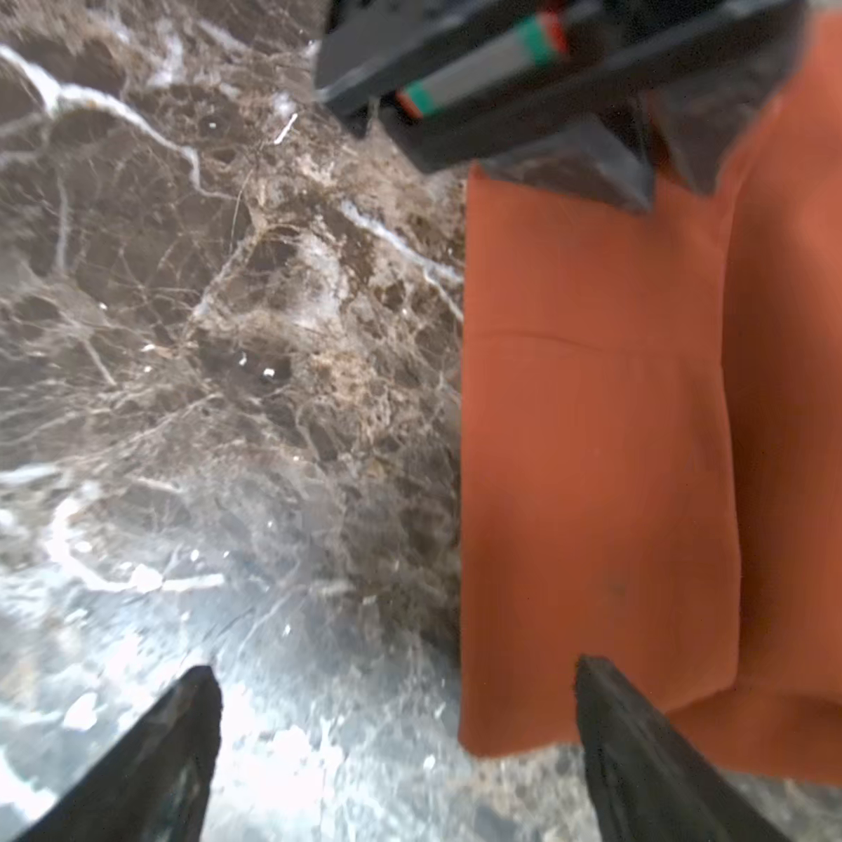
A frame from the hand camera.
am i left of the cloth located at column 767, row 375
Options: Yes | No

Yes

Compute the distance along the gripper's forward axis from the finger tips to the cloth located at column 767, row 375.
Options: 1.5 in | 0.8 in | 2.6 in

2.6 in

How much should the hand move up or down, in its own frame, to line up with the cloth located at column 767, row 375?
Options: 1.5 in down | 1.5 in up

1.5 in up

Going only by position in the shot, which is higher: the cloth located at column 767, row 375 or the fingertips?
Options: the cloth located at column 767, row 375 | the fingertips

the cloth located at column 767, row 375

